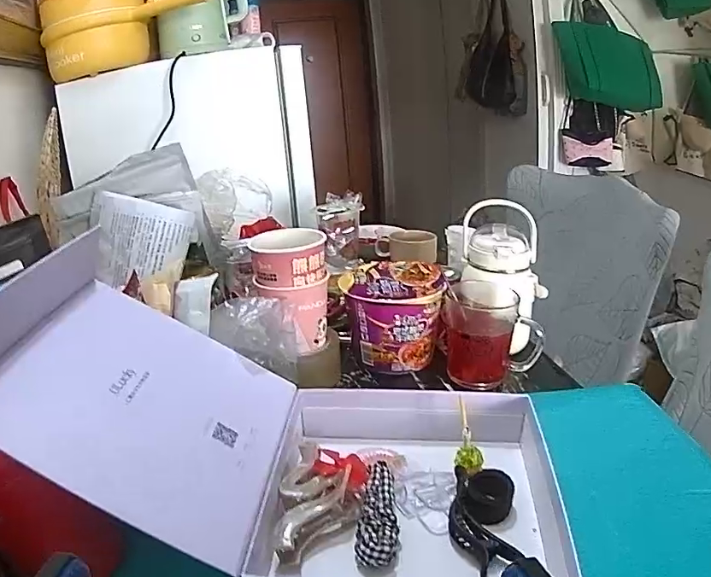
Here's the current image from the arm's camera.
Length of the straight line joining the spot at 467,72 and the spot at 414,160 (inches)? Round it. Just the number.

53

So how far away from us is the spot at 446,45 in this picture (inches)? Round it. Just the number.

115

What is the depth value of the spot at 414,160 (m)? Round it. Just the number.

3.62

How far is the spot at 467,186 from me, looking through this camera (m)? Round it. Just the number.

2.94

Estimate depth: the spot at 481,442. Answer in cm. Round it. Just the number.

48

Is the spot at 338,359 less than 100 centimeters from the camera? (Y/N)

Y

